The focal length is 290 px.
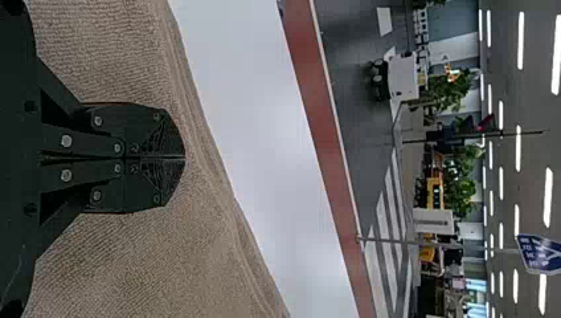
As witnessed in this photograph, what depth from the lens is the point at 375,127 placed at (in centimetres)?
471.9

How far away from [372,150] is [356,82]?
1109mm

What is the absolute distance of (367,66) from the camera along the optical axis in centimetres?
451.8

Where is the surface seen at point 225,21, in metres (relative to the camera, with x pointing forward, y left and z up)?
(0.299, 0.058, 0.142)

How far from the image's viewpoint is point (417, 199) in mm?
8196

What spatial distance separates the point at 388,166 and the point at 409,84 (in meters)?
1.61

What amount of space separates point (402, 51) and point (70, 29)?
9.65 m

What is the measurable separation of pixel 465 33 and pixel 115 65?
14540 millimetres

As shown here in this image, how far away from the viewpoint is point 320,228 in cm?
47.1

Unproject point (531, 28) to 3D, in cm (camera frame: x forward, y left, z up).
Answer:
(575.1, -507.1, 261.8)

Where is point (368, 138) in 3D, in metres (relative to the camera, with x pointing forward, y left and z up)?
(4.311, -1.320, 0.292)

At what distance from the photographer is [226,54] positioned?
29.8 cm

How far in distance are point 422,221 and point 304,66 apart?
19.369 ft

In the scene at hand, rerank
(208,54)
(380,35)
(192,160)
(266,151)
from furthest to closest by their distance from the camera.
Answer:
(380,35) → (266,151) → (208,54) → (192,160)

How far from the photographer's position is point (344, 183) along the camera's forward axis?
3.23m

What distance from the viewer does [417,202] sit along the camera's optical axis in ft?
26.82

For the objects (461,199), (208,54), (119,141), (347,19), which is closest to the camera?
(119,141)

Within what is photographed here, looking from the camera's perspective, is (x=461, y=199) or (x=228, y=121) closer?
(x=228, y=121)

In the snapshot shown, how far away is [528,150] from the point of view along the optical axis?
245.98 inches

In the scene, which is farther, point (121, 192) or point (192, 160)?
point (192, 160)

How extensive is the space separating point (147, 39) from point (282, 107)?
0.764 feet

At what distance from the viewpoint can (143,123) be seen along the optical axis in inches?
5.38

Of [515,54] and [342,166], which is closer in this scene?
[342,166]
